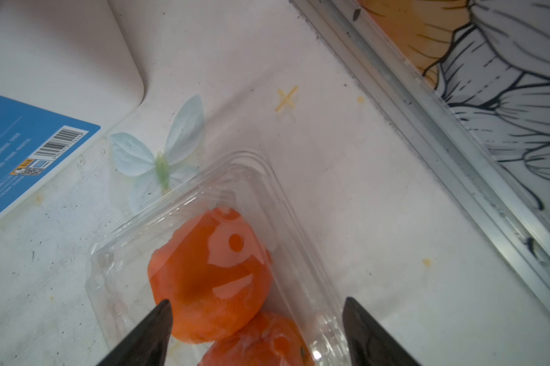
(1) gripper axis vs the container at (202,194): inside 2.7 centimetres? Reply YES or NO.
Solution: NO
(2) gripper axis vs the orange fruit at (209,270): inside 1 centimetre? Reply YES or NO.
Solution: NO
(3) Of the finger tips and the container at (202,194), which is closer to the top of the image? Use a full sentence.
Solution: The container at (202,194) is nearer the top of the image than the finger tips.
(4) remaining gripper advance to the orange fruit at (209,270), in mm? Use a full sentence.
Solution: To be level with the orange fruit at (209,270), the gripper must still advance 25 millimetres.
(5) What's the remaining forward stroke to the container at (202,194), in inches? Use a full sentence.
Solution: To be level with the container at (202,194), the gripper must still advance 4.2 inches.
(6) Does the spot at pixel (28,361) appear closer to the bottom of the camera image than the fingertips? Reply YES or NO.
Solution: YES.
